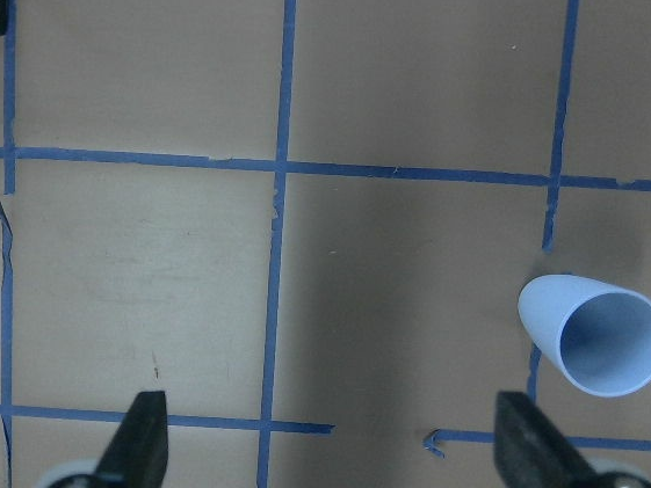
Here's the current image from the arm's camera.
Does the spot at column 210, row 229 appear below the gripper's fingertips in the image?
No.

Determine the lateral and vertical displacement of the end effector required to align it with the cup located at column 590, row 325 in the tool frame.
24.7 cm right, 7.3 cm down.

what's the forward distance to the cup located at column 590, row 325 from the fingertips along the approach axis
29.6 cm.

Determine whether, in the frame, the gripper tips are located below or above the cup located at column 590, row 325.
Below.

